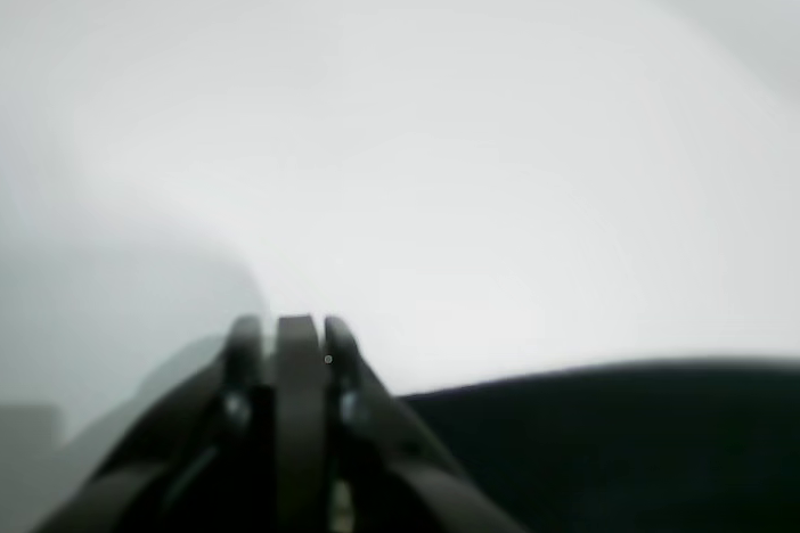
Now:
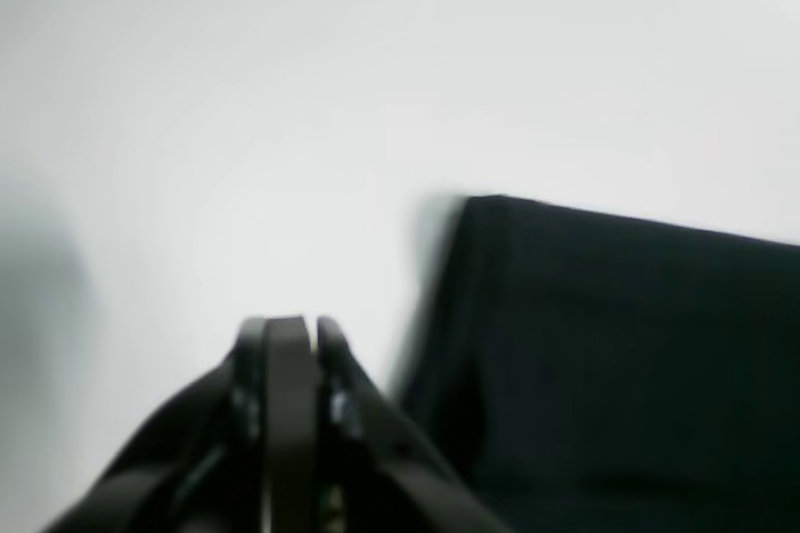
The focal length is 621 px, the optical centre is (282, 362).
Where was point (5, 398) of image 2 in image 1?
out of view
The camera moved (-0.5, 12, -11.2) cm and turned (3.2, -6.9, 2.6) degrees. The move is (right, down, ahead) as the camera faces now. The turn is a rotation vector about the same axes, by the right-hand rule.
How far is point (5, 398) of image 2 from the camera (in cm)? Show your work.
Match in image 1: out of view, so can't triangulate
Depth by eye: about 23.6 cm
